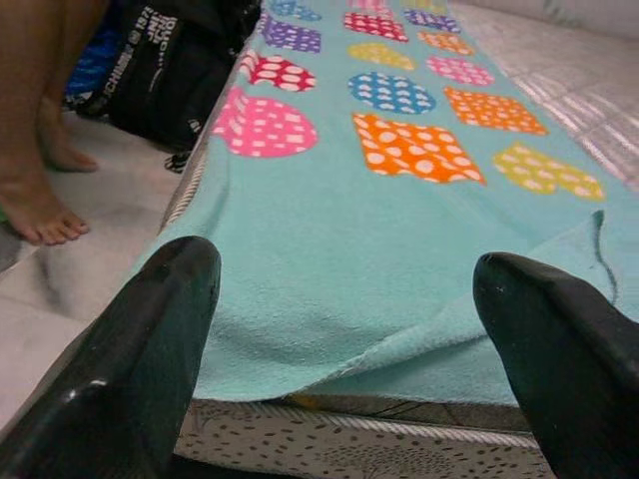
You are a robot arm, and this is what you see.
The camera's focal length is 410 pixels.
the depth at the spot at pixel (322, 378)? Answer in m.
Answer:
Looks like 0.245 m.
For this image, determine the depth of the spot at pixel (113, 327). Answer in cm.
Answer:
Estimated at 6.2 cm.
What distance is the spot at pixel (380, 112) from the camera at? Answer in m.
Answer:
That's 0.525 m.
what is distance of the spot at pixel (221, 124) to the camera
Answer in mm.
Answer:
407 mm from the camera.
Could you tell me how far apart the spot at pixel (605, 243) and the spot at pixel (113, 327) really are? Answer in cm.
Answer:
Approximately 43.7 cm.
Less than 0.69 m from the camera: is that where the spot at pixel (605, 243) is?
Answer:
yep
